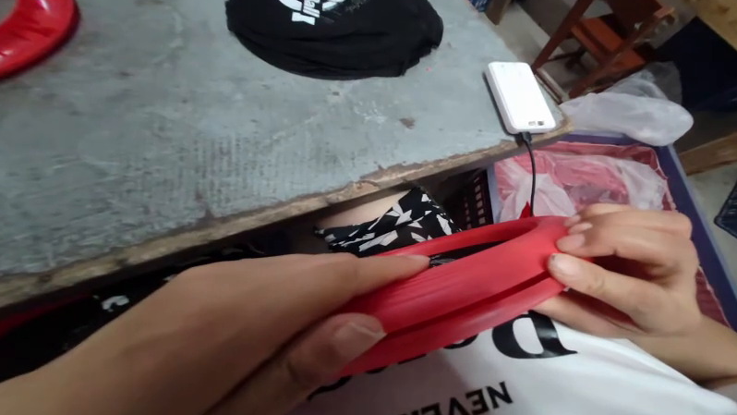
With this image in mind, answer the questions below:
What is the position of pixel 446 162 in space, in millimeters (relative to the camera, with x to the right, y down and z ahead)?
(96, -75, 351)

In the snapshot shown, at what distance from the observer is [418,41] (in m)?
0.374

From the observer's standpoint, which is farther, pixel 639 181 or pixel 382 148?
pixel 639 181

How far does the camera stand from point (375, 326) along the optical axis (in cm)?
10.4

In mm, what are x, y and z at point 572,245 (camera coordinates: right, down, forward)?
(97, 25, 123)

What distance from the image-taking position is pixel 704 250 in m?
0.567

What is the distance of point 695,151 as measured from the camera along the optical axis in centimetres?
71.1

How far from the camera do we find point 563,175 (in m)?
0.723

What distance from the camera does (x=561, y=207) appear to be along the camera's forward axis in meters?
0.687

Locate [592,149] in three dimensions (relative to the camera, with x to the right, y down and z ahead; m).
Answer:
(0.661, -0.224, 0.715)

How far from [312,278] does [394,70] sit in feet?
1.265

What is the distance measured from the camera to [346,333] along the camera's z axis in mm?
105

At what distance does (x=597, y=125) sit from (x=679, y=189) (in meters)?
0.335

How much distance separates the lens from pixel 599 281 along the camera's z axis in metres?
0.108

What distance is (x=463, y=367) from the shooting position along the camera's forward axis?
6.20 inches

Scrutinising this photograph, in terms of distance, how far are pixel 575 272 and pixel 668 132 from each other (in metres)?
0.821

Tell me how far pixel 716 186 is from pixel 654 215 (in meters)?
1.735

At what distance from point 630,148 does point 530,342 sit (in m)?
0.949

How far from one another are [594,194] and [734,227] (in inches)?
36.21
